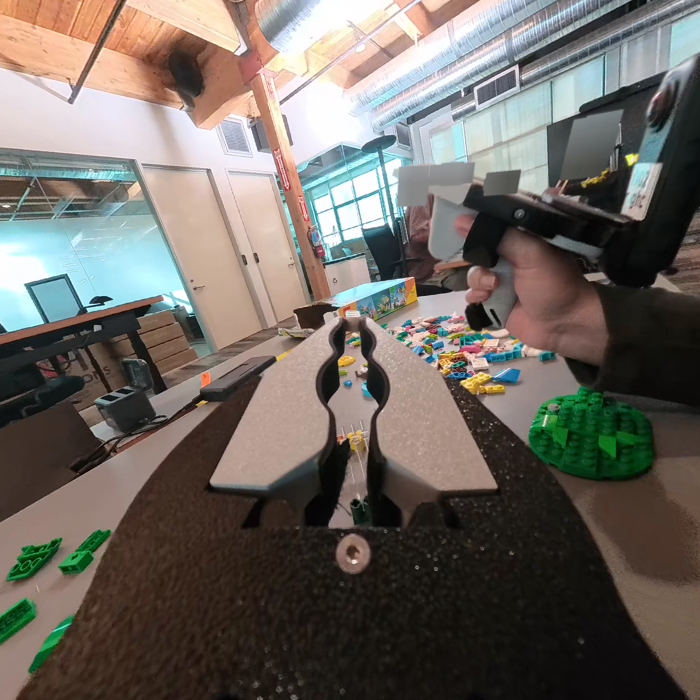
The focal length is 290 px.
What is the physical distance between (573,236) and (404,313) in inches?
19.41

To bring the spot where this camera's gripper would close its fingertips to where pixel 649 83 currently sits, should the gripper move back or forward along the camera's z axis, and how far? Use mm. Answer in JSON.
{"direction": "forward", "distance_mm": 3576}

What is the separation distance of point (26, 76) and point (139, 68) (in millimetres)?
1120

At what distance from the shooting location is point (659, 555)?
0.13 metres

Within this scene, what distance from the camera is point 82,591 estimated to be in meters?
0.19

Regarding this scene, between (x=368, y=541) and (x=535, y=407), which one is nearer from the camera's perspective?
(x=368, y=541)

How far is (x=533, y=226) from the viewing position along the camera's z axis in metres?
0.18

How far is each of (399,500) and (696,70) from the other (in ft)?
0.83

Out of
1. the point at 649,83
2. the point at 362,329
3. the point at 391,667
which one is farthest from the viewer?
the point at 649,83

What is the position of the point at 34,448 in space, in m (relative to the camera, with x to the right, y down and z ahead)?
(-0.412, 0.129, 0.384)

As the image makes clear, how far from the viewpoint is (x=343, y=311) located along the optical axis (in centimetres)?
60.8

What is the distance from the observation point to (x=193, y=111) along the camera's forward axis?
152.65 inches

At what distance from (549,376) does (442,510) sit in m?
0.29

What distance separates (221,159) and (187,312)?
2.28 m

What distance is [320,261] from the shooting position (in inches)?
155.05

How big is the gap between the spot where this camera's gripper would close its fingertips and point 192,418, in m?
0.36

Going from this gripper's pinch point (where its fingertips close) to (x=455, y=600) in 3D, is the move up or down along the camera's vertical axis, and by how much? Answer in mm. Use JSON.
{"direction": "down", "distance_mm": 53}

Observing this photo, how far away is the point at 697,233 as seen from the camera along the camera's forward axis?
11.439 ft

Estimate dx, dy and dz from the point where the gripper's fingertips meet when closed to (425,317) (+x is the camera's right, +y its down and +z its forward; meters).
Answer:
(0.155, -0.052, 0.450)

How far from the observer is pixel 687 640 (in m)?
0.11

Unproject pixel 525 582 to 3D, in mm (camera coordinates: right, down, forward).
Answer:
(28, 37, 47)

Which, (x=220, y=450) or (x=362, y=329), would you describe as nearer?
(x=220, y=450)

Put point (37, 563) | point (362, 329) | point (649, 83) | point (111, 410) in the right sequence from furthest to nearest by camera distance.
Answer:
point (649, 83) → point (111, 410) → point (37, 563) → point (362, 329)

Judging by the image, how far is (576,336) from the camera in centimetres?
21.3

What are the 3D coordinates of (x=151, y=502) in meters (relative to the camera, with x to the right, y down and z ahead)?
(-0.041, 0.031, 0.061)

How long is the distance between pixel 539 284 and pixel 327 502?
8.36 inches
